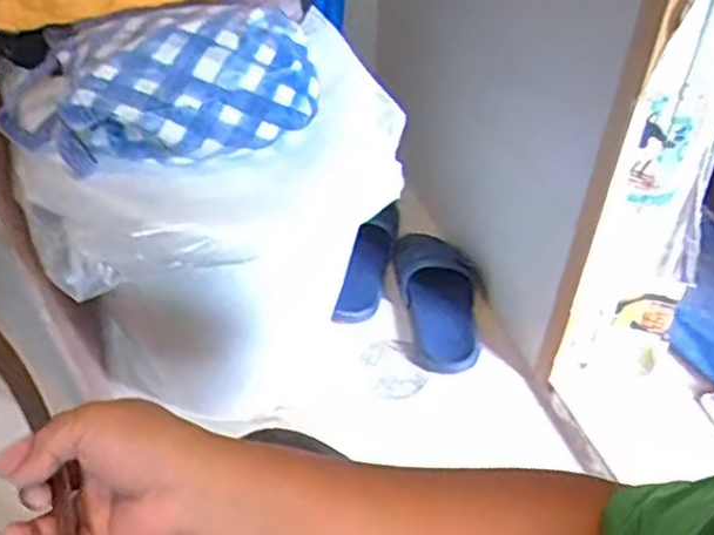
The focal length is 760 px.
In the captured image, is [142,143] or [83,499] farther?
[142,143]

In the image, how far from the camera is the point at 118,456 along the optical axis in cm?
40.9

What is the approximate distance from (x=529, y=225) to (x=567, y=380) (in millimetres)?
533

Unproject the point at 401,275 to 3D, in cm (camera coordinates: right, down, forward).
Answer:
(7.2, 1.2, 123.1)

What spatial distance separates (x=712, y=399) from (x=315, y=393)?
0.55 m

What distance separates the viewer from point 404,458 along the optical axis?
107.4 centimetres

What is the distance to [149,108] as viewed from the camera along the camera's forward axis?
67.3cm

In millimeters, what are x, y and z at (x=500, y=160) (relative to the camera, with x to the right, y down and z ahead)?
(259, -193, 1361)

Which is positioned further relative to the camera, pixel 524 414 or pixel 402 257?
pixel 402 257

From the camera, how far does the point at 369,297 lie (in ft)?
3.83

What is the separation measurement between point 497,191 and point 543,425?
1.757 ft

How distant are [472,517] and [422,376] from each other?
71.6 centimetres

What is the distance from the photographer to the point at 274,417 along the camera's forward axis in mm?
1043

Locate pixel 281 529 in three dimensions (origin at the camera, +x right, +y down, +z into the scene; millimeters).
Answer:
(-41, 141, 410)

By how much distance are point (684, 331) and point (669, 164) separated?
0.34 meters

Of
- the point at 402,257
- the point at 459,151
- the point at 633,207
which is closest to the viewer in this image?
the point at 633,207

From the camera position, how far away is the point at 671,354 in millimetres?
1051

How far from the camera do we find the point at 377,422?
108.2cm

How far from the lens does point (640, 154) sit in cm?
83.1

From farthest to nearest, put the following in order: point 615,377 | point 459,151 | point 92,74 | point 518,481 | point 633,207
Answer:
point 459,151
point 615,377
point 633,207
point 92,74
point 518,481

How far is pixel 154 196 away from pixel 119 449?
0.35 m

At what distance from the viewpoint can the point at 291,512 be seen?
0.41 m
